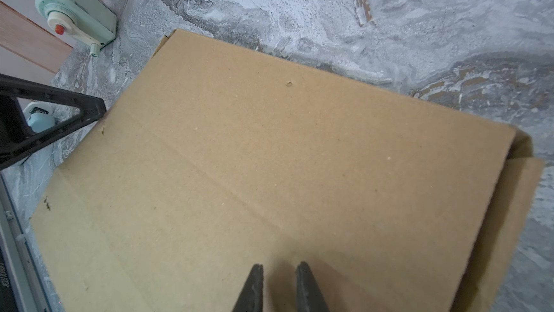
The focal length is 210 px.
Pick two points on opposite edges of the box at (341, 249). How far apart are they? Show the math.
Real size ≈ 33.5 cm
Endpoints: (57, 167), (495, 294)
Size in the image = sqrt((495 - 57)^2 + (294 - 167)^2) = 456 px
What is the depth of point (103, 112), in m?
0.19
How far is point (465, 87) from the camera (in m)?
0.15
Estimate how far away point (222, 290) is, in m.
0.11
